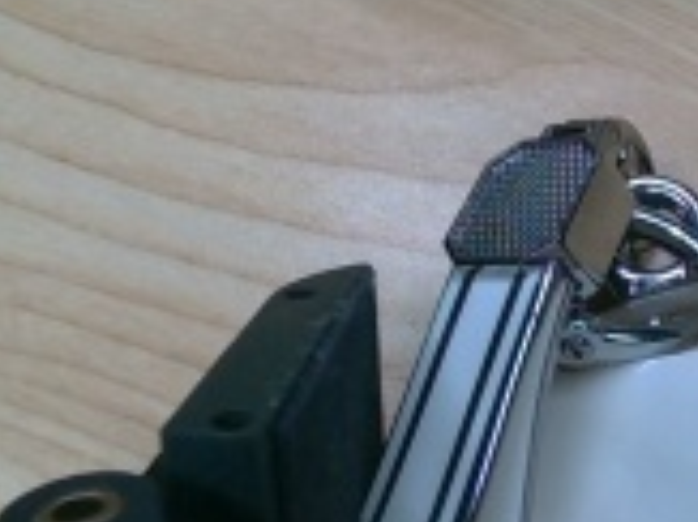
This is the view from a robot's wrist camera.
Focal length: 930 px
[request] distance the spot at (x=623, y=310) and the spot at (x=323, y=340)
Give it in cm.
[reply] 3.2 cm
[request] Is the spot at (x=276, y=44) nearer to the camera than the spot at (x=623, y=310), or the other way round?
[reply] the spot at (x=623, y=310)
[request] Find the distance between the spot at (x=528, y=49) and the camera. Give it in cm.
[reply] 13.7 cm
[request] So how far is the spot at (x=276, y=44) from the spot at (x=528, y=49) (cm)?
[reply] 3.9 cm
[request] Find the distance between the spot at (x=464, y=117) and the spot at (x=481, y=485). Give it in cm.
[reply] 7.1 cm
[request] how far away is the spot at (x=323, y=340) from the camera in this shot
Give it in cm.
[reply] 7.3 cm
